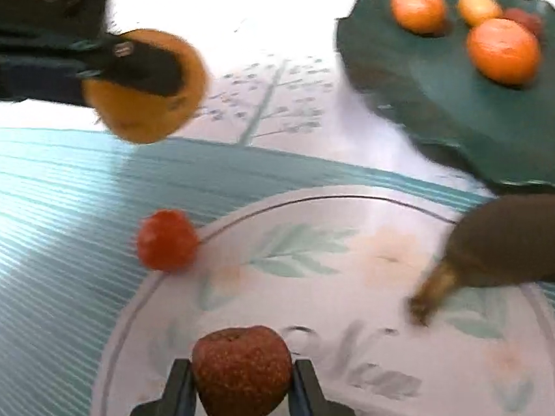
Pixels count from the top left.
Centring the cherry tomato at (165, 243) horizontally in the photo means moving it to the right.
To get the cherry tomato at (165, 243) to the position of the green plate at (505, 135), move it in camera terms 17.6 cm right, 6.2 cm up and 0.2 cm forward.
